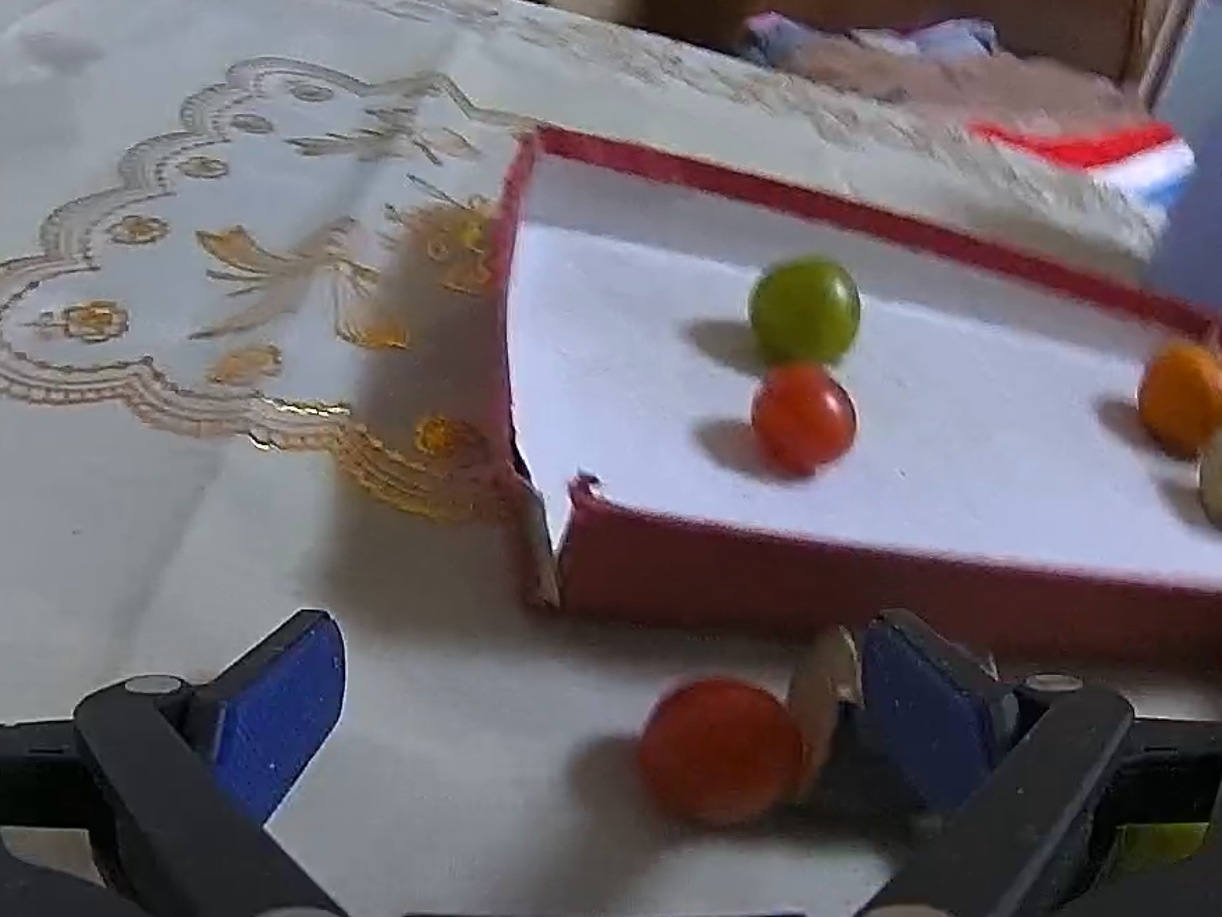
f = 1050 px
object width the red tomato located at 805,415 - 1.0 in
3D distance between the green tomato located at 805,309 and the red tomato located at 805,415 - 2.1 in
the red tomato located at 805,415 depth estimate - 10.2 in
